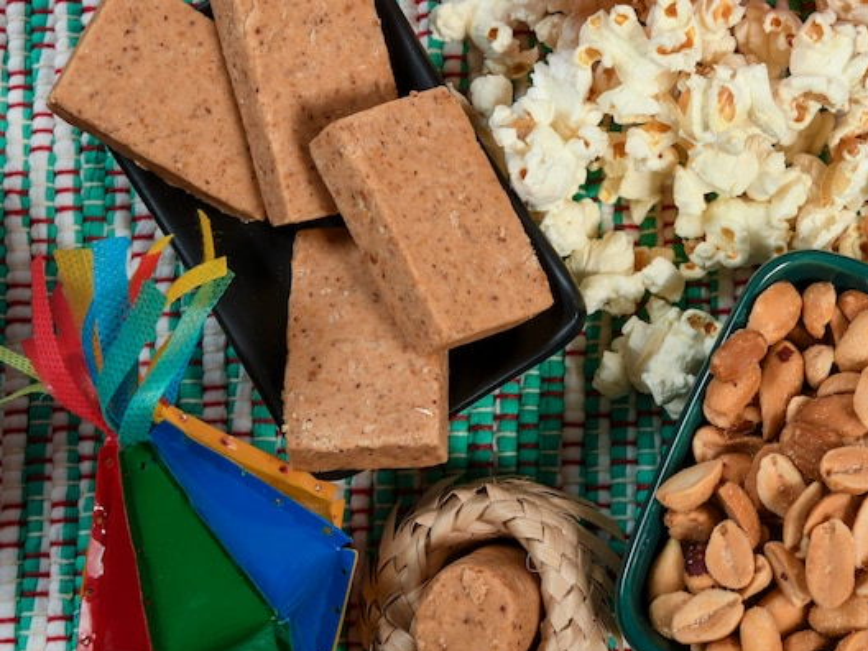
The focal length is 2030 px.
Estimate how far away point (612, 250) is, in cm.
38.5
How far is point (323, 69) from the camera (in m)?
0.364
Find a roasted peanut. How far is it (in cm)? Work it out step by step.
Location: (778, 385)
Edge pixels: (766, 438), (788, 341)
Size in the image = sqrt((788 - 766)**2 + (438 - 341)**2) = 99 px
Physical size ~ 1.7 cm
Distance = focal length * physical size / size in the image = 2030 * 1.7 / 99 = 34.9 cm
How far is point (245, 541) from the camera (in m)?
0.342
